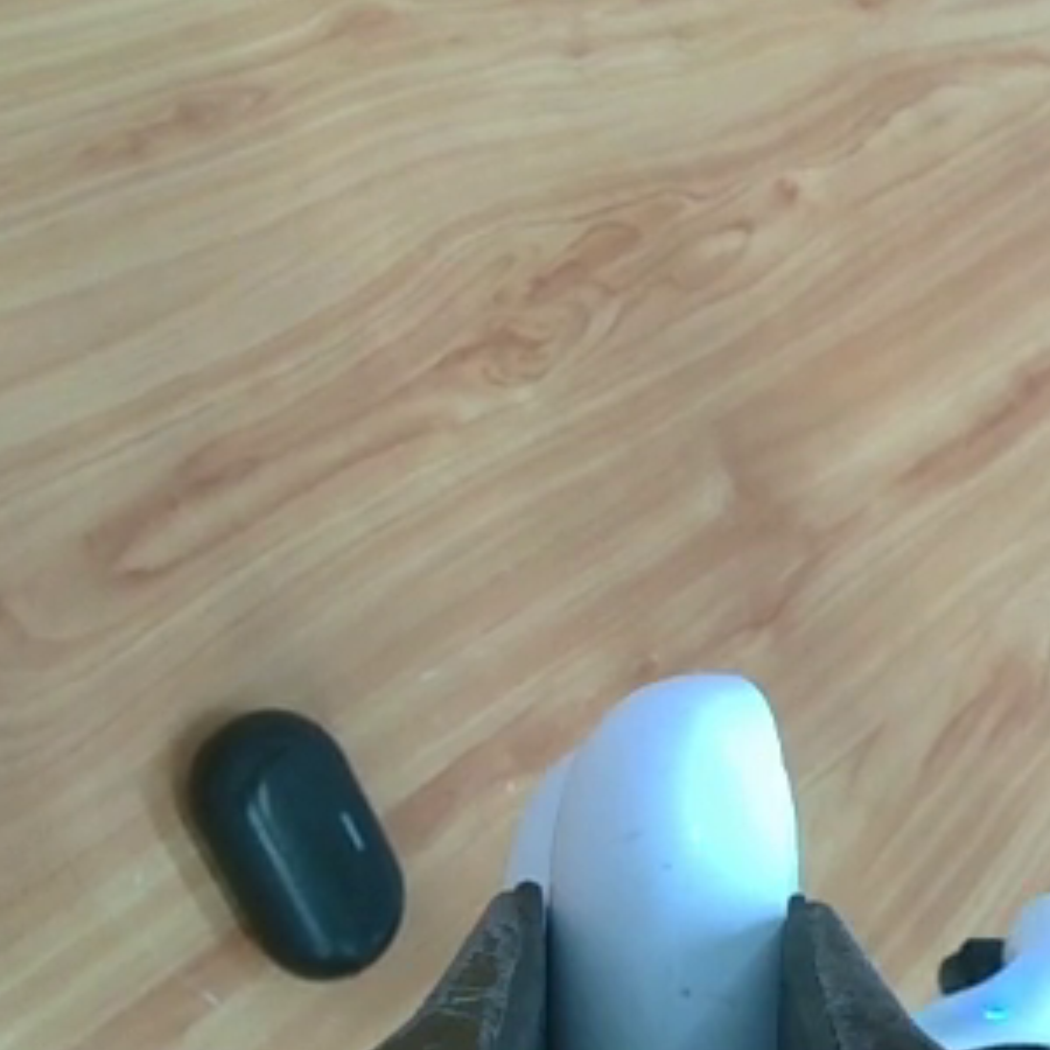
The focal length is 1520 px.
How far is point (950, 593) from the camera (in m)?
0.582
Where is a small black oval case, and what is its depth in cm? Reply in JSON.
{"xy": [292, 834], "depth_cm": 34.2}
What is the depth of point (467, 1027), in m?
0.109
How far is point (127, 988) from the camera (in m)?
0.336
